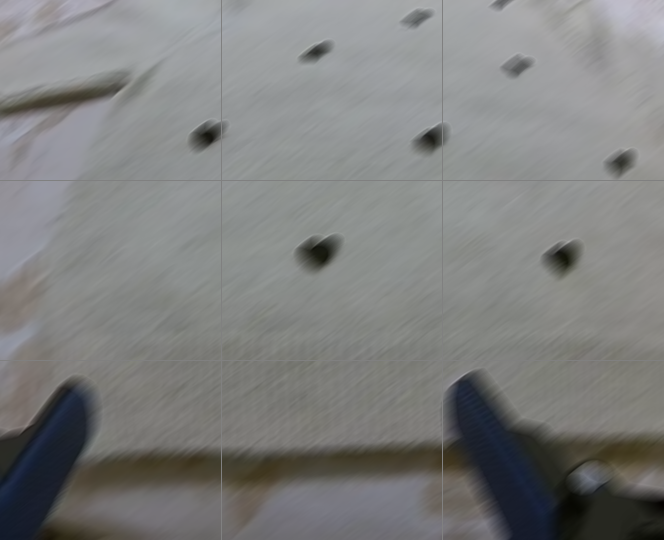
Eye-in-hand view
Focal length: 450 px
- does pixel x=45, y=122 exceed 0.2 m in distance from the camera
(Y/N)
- Y.
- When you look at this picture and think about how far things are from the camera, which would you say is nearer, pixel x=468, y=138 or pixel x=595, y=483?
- Going with pixel x=595, y=483.
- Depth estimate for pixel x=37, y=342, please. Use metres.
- Its depth is about 0.229 m.
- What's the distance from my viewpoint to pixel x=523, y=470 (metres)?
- About 0.077 m from the camera.
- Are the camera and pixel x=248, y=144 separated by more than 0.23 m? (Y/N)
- Y.
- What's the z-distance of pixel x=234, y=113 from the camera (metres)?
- Roughly 0.321 m from the viewpoint.
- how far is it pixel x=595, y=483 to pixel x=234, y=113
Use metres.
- Straight line: 0.321 m.
